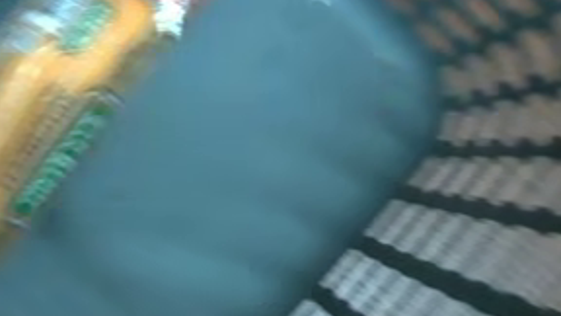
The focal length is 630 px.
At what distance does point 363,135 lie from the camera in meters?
0.369

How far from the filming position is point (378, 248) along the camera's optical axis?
31.9cm

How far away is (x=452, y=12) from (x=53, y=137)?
7.99 inches

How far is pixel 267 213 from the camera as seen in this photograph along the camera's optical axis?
0.357 m

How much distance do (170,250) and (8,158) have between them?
102 millimetres

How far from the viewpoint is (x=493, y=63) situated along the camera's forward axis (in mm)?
314

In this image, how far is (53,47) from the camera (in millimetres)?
287

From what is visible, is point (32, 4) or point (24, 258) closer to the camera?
point (32, 4)

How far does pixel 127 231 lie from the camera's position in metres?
0.344

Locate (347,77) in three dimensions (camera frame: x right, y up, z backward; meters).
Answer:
(0.038, 0.045, -0.369)

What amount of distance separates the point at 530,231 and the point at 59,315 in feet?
0.799

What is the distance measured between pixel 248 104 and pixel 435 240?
5.26 inches

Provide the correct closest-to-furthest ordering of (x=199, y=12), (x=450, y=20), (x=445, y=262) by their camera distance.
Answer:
(x=445, y=262) → (x=450, y=20) → (x=199, y=12)

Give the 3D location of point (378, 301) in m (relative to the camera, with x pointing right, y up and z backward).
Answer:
(0.044, -0.064, -0.281)

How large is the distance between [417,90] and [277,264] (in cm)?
12.8

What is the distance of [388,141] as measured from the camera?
0.371 m

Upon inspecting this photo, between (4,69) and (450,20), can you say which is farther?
(450,20)

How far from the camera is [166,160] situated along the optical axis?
1.146 feet

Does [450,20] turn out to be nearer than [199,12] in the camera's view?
Yes

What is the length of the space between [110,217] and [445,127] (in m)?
0.191

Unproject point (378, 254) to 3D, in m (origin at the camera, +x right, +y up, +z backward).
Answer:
(0.049, -0.048, -0.315)

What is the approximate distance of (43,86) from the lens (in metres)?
0.288

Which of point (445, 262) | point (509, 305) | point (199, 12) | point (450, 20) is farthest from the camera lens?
point (199, 12)
